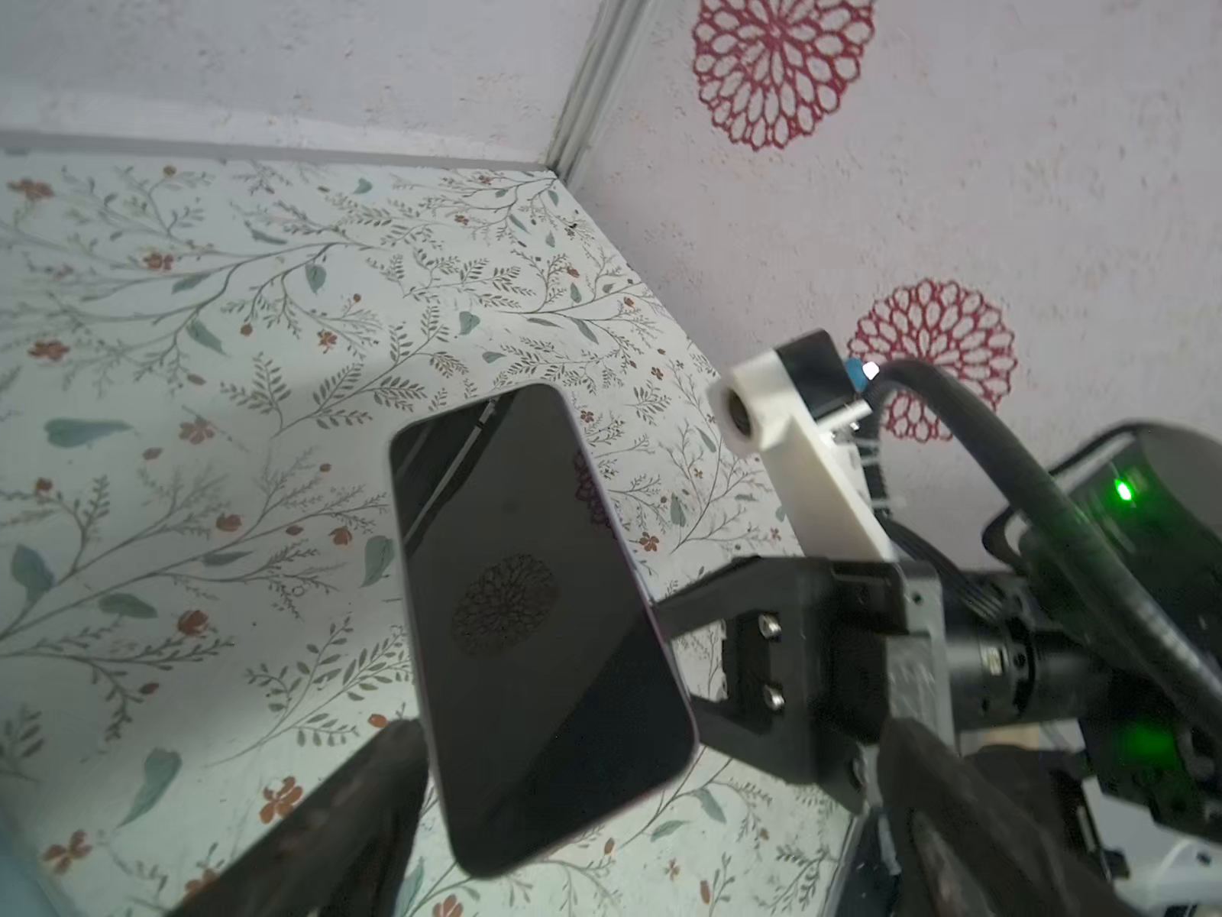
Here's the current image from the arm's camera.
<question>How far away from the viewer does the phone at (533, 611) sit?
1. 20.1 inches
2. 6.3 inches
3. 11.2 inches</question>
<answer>2. 6.3 inches</answer>
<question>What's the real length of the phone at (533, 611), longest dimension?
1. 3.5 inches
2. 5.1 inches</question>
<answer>2. 5.1 inches</answer>
